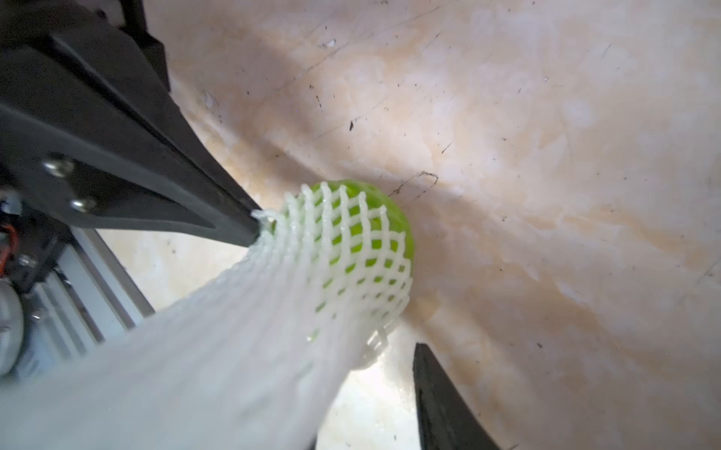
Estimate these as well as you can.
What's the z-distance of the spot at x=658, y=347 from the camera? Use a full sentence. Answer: The distance from the camera to the spot at x=658, y=347 comes out to 120 mm.
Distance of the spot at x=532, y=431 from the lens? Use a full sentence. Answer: The z-distance from the camera to the spot at x=532, y=431 is 128 mm.
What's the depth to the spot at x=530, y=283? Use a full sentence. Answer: The range from the camera to the spot at x=530, y=283 is 138 mm.
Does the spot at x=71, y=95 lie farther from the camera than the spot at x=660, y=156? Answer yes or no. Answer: No
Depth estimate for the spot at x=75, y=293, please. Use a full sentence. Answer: The estimated depth of the spot at x=75, y=293 from the camera is 235 mm.
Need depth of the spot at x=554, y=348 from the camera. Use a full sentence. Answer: The camera sees the spot at x=554, y=348 at a depth of 131 mm.
